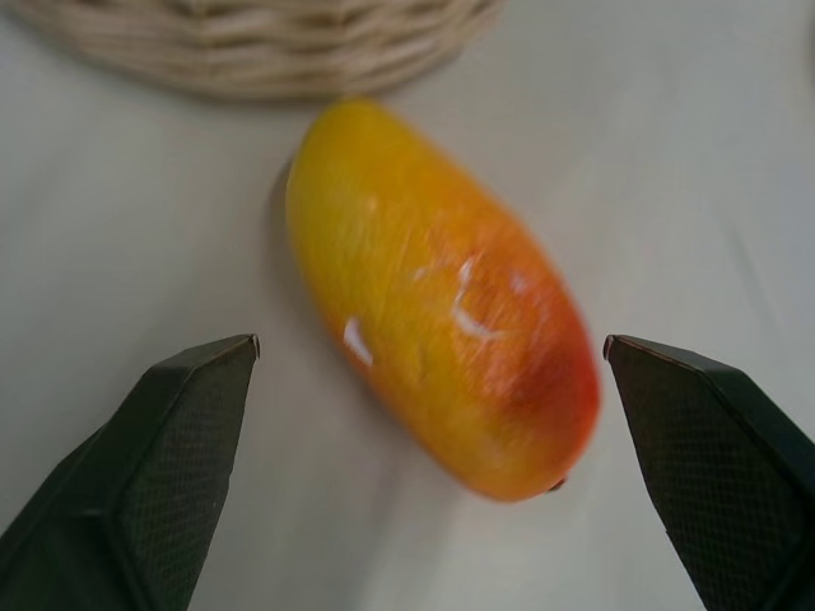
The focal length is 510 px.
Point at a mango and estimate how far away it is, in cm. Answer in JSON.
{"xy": [439, 298], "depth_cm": 10.9}
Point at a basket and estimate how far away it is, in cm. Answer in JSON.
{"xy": [242, 50], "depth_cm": 13.3}
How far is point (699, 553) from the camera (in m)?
0.071
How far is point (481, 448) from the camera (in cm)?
11.0
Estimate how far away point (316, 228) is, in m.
0.117
